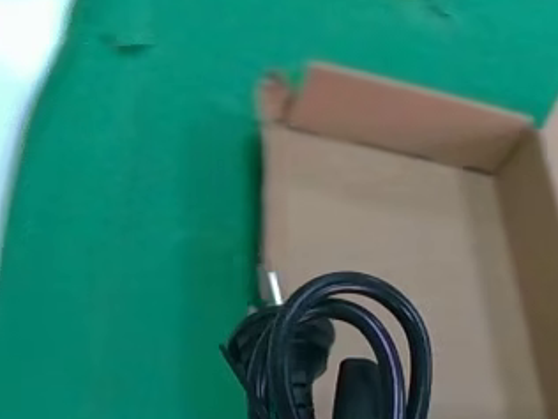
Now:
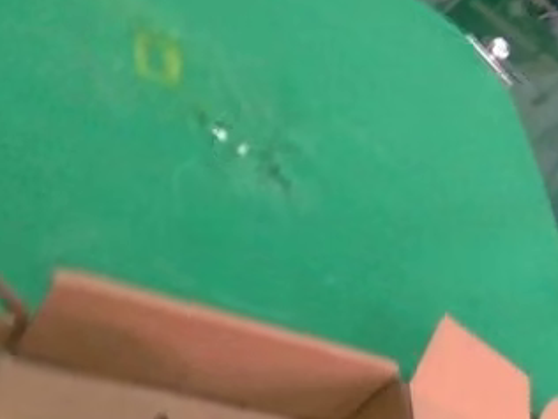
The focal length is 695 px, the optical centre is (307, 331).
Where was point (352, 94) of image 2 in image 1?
out of view
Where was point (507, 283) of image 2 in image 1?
out of view
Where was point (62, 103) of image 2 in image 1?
out of view
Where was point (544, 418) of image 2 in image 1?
out of view
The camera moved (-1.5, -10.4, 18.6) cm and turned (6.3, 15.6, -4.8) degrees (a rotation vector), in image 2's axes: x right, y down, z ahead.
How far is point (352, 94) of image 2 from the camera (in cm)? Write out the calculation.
Same point in image 1: out of view, so can't triangulate
Estimated depth ≈ 56.4 cm
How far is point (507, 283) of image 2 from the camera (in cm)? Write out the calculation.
Same point in image 1: out of view, so can't triangulate
Estimated depth ≈ 57.1 cm
